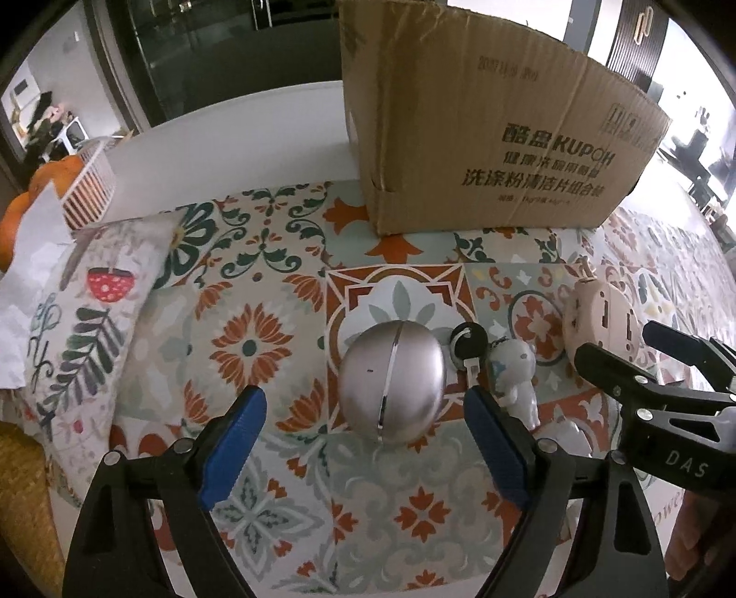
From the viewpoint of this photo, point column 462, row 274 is 17.8 centimeters away.
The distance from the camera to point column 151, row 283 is 16.6 centimeters.
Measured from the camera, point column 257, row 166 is 23.5 centimeters away.
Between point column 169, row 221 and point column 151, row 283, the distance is 4.8 centimeters.
